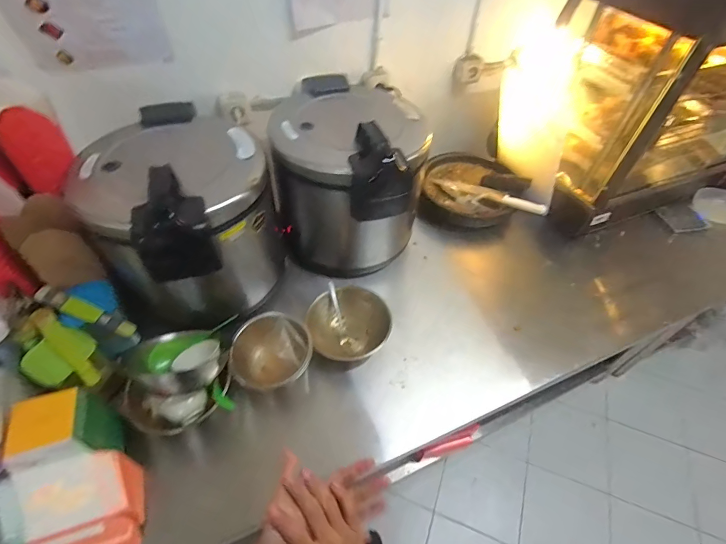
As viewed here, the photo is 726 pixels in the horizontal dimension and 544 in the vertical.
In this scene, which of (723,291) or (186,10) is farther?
(723,291)

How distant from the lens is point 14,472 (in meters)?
0.572

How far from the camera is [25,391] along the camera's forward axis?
0.690m

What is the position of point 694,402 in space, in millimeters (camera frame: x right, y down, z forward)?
(1512, 595, 1708)

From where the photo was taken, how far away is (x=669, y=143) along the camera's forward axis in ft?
3.621

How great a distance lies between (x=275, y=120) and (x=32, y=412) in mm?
696

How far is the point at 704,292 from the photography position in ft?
3.696

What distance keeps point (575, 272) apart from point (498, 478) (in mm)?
837

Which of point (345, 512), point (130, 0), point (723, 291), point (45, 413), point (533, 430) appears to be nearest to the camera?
point (345, 512)

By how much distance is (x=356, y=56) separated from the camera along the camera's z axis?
1.122 meters

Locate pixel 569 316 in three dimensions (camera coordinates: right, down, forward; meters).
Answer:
(0.553, 0.119, 1.001)

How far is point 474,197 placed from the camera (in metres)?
1.105

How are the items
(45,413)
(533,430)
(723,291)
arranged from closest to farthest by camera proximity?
(45,413) → (723,291) → (533,430)

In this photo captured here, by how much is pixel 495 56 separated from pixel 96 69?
3.782 ft

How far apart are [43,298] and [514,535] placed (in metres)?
1.568

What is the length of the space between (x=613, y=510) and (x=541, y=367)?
1018 millimetres

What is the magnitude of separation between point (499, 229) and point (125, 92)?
108.2 cm

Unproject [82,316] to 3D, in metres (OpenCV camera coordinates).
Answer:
(-0.555, 0.087, 0.740)

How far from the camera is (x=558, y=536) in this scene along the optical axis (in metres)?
1.318

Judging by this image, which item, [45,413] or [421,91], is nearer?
[45,413]

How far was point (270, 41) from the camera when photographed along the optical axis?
1023mm

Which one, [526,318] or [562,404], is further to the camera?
[562,404]

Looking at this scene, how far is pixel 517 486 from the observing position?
1.399m
